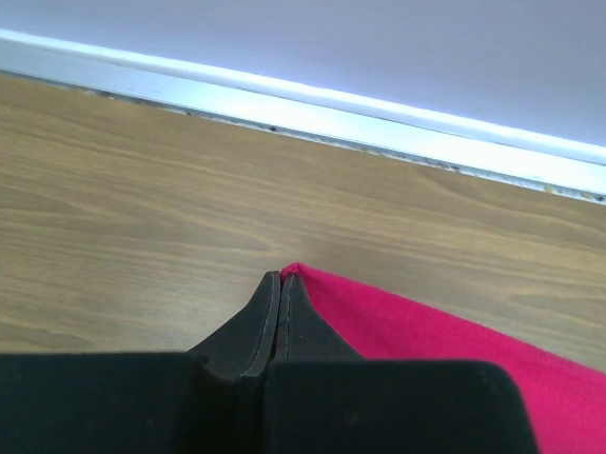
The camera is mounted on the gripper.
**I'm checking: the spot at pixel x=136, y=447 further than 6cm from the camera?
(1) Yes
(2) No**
(2) No

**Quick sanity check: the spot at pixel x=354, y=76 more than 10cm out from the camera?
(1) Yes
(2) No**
(1) Yes

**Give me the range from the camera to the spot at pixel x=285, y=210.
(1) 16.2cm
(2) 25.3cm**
(2) 25.3cm

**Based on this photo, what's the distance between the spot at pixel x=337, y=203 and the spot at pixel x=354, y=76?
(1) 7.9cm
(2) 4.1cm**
(1) 7.9cm

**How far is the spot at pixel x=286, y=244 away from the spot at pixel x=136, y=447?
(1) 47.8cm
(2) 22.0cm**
(2) 22.0cm

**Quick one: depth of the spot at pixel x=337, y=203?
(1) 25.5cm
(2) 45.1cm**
(1) 25.5cm

